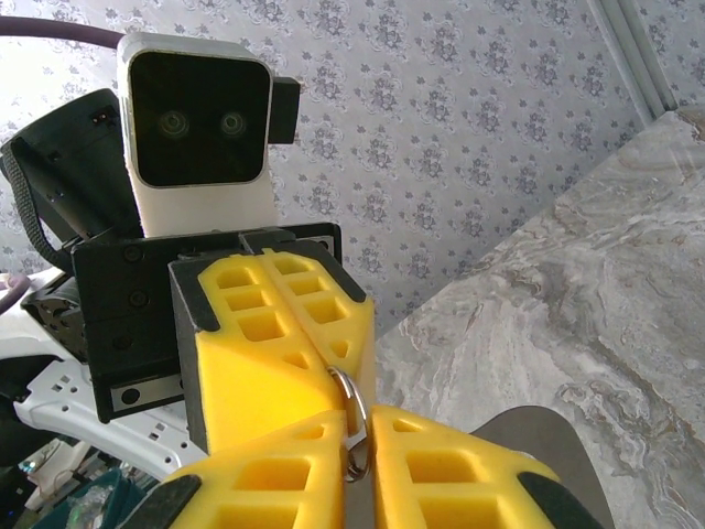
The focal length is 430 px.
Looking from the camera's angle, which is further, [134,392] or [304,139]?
[304,139]

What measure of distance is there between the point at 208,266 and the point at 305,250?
33 mm

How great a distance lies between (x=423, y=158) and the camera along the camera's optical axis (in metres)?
0.687

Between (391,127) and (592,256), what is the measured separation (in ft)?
1.113

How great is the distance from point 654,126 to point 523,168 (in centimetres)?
19.6

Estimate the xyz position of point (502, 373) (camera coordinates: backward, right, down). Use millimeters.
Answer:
(-481, 167, 121)

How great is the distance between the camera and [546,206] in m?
0.681

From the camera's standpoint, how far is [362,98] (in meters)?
0.646

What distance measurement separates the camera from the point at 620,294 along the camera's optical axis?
456mm

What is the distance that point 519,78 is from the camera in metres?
0.673

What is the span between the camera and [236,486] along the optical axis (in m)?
0.066

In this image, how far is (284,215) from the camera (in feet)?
2.227

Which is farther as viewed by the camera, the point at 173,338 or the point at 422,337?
the point at 422,337

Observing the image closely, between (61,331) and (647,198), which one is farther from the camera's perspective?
(647,198)

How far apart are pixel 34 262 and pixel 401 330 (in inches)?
22.14

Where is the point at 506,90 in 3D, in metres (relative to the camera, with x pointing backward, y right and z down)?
(-0.675, 0.240, -0.275)

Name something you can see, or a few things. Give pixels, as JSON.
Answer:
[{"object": "keyring", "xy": [354, 423]}]

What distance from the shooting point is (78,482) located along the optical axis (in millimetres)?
1130
